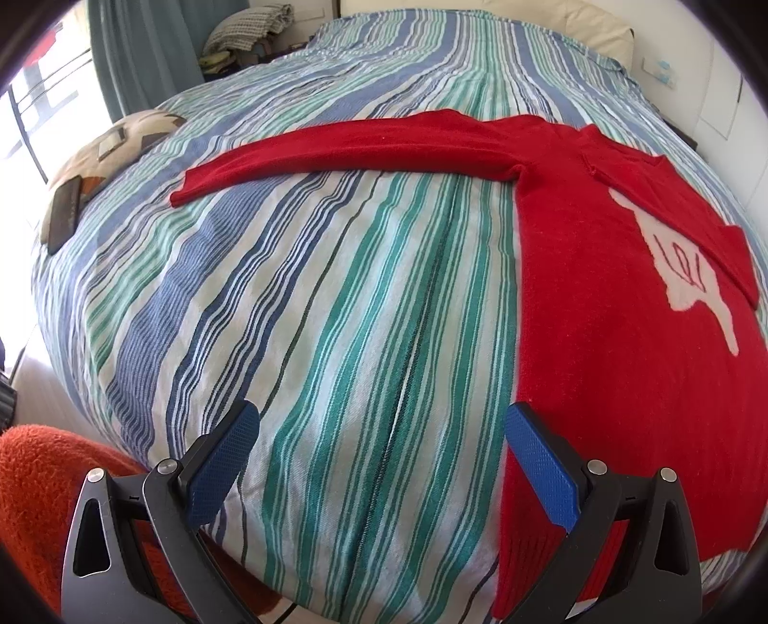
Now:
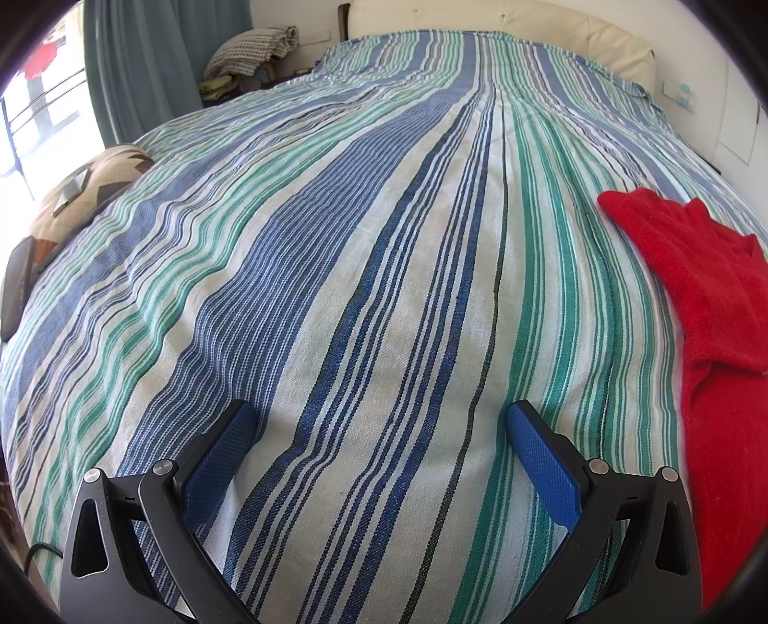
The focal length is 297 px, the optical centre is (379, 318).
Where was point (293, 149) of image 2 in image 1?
[299, 106]
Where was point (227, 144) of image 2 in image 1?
[249, 104]
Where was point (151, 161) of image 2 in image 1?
[184, 119]
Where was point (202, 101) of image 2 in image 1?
[203, 74]
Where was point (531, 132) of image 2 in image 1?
[462, 91]
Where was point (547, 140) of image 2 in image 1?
[471, 95]
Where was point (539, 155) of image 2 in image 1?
[456, 102]
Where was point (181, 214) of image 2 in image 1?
[229, 140]
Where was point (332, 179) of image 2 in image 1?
[323, 118]
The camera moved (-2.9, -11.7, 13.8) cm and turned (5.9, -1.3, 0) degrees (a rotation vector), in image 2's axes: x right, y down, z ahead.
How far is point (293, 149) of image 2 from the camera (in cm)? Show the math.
Same point in image 1: (299, 106)
Lens distortion: too large to triangulate
Estimated depth ≈ 23.4 cm
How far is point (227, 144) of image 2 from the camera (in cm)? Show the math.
Same point in image 1: (249, 104)
Lens distortion: too large to triangulate
Estimated depth ≈ 29.2 cm
